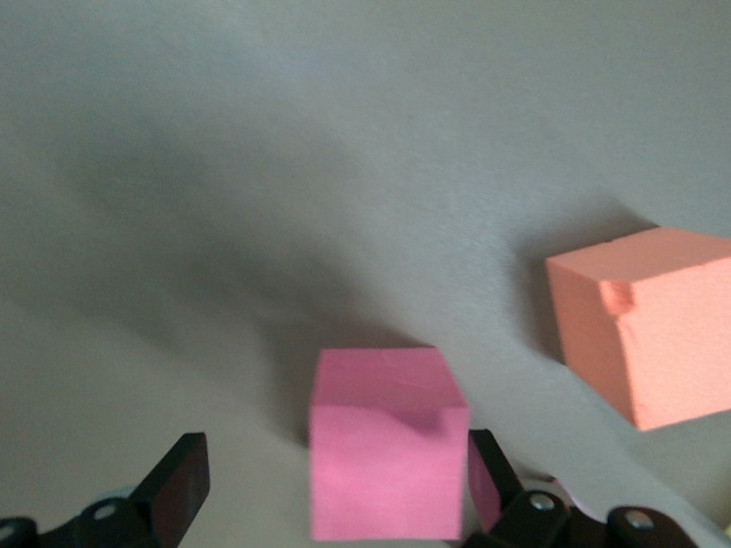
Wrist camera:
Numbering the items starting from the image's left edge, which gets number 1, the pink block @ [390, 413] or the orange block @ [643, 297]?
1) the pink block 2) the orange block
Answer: 1) the pink block
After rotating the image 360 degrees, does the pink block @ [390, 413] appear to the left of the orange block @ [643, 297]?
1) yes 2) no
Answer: 1) yes
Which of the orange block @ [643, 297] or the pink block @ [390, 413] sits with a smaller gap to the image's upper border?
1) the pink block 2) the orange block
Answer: 2) the orange block
